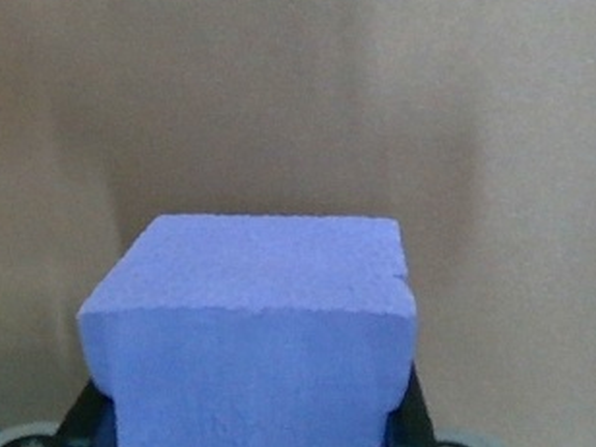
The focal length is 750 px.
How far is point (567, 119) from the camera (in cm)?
18.3
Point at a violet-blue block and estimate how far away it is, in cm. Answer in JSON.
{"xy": [250, 339], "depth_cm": 12.9}
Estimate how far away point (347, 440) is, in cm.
13.2
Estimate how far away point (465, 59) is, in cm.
18.3
